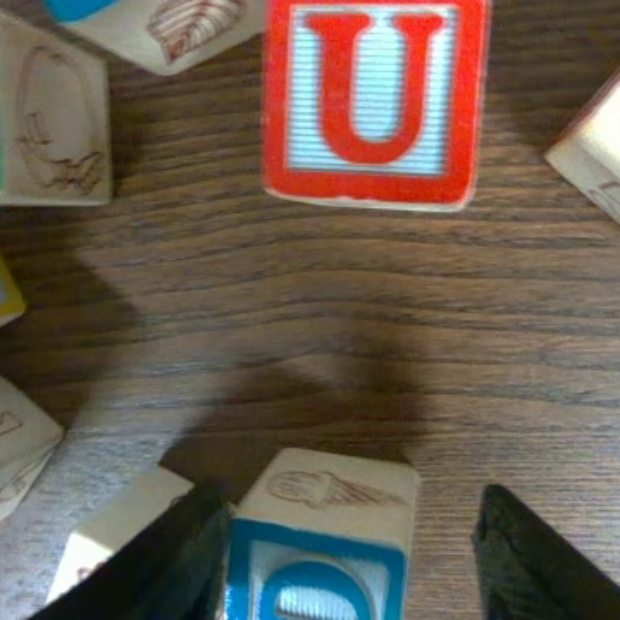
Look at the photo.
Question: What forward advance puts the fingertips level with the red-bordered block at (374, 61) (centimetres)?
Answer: Looks like 1.2 cm.

